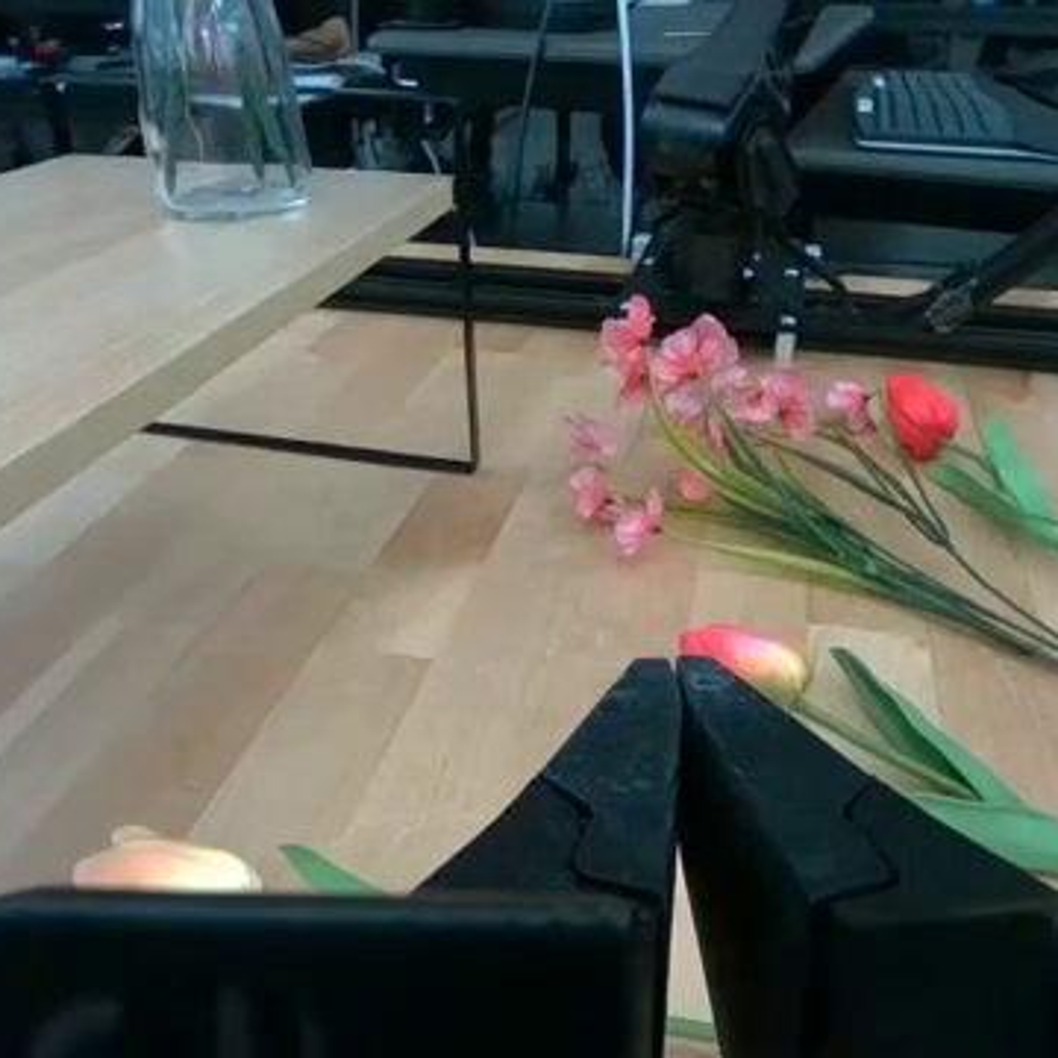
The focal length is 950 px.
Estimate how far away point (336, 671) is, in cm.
36.3
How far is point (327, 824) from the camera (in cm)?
30.0
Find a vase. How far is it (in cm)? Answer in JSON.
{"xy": [224, 127], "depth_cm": 34.0}
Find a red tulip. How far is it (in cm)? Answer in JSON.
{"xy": [921, 409], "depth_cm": 49.9}
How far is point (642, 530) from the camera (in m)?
0.423
